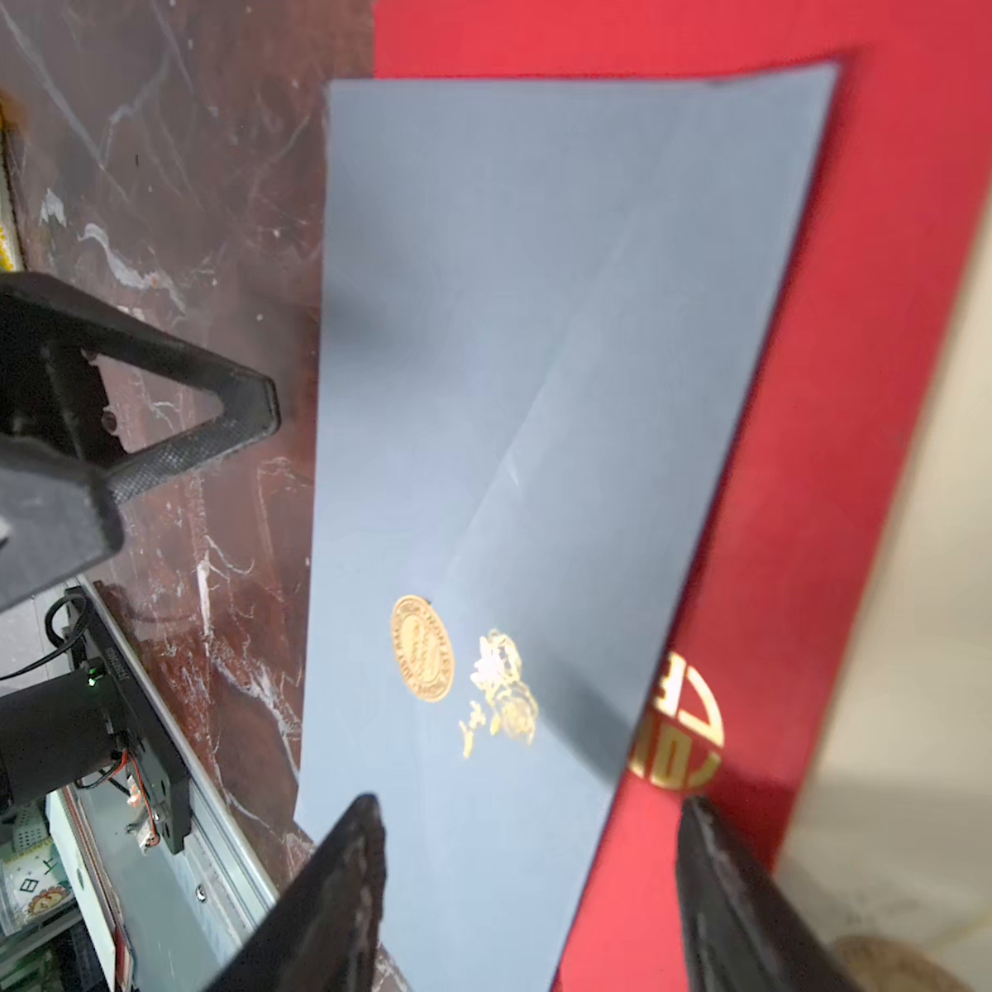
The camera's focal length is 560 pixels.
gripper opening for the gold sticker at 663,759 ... 0.014 m
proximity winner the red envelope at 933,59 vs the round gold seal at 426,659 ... The red envelope
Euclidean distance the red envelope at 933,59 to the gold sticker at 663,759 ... 0.096 m
